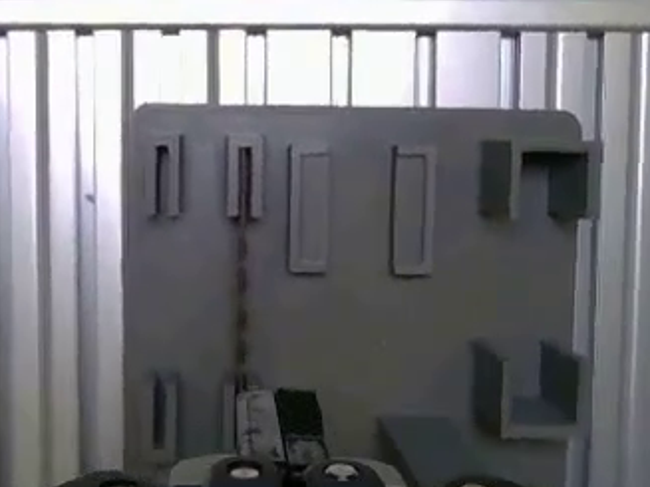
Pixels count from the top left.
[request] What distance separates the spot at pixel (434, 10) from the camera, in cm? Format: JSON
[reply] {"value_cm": 36.8}
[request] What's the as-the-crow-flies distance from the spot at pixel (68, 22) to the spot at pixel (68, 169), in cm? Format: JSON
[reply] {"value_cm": 6.8}
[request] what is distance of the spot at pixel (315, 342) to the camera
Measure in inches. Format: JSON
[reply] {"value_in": 14.5}
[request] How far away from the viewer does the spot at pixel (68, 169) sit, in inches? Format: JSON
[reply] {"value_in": 13.8}
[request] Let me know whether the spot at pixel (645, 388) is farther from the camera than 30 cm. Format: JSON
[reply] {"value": true}
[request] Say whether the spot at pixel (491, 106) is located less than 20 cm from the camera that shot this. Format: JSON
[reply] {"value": false}
